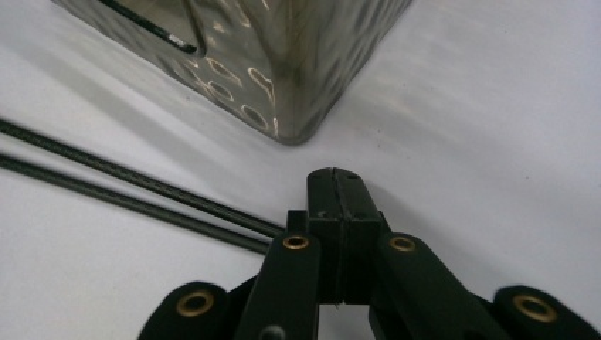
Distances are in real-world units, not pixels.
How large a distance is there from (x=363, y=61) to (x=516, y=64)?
2.69 inches

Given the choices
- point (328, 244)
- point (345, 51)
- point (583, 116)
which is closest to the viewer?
point (328, 244)

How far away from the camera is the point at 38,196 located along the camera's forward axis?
0.12 meters

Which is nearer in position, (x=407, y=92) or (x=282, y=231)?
(x=282, y=231)

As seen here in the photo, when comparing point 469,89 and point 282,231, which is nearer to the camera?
point 282,231

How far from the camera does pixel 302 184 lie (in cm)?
11.5

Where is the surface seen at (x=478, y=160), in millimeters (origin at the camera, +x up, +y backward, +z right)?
(4, -118, 69)

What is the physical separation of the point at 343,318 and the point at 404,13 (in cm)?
13.6

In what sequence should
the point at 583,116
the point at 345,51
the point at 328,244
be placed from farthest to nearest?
1. the point at 583,116
2. the point at 345,51
3. the point at 328,244

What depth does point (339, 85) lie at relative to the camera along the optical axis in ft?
0.39

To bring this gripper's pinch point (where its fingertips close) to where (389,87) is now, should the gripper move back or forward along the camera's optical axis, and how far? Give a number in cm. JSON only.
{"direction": "forward", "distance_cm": 1.9}

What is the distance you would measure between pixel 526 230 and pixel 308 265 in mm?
91

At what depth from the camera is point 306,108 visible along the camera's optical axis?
102 mm

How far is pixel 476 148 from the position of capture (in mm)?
120

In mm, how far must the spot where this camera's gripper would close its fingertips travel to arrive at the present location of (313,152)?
18

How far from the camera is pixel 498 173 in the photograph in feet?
0.38

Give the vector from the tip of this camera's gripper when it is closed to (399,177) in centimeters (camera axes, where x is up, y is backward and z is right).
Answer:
(0.6, -0.4, 2.9)

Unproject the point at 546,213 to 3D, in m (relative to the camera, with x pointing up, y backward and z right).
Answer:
(-0.015, -0.111, 0.089)

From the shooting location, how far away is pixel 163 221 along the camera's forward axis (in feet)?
0.36

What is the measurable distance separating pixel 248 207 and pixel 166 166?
3.7 centimetres

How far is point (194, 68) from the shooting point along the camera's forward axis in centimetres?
10.9

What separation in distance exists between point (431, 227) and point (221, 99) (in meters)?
0.09

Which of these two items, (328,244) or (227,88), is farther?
(227,88)

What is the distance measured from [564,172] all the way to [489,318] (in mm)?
100

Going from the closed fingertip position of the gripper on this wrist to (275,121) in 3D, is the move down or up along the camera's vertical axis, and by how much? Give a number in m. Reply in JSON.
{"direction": "up", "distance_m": 0.026}

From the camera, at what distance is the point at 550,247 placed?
106 millimetres

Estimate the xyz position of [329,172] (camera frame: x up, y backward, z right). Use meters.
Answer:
(0.000, -0.110, 0.011)
